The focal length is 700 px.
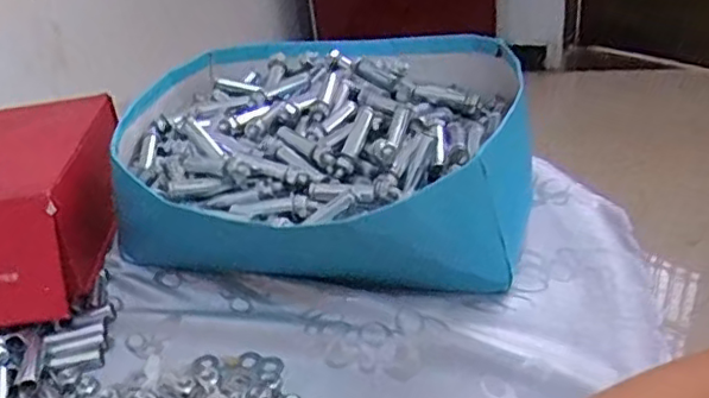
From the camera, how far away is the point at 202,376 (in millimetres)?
403

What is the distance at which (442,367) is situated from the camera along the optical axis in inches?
15.39

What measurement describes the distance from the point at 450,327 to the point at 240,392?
5.01 inches

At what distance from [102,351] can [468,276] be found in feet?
0.766

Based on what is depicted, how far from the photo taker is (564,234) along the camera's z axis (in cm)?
49.8

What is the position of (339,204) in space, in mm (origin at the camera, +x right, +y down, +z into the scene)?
(-10, 4, 427)

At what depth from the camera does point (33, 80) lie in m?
1.209

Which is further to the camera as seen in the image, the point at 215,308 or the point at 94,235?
the point at 94,235

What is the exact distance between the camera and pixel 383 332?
1.363 feet

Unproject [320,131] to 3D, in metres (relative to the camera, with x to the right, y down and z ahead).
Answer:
(-0.024, -0.046, 0.489)

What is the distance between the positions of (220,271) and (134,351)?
8.6 cm

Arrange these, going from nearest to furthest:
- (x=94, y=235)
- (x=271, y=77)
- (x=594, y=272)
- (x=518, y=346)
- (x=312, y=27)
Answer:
(x=518, y=346) < (x=594, y=272) < (x=94, y=235) < (x=271, y=77) < (x=312, y=27)

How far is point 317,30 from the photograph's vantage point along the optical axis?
239.4 cm

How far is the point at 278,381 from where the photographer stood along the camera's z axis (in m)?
0.394

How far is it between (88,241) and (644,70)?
2566 mm

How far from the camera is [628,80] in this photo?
2651 mm

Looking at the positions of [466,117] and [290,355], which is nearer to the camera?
[290,355]

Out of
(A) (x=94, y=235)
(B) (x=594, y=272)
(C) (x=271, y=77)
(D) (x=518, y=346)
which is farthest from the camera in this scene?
(C) (x=271, y=77)

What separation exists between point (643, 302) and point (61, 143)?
40.3 cm

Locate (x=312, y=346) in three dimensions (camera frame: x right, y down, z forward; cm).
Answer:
(-2.5, 8.8, 41.6)

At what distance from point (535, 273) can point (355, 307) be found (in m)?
0.119

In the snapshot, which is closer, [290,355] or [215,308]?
[290,355]

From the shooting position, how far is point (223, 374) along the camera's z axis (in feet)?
1.327
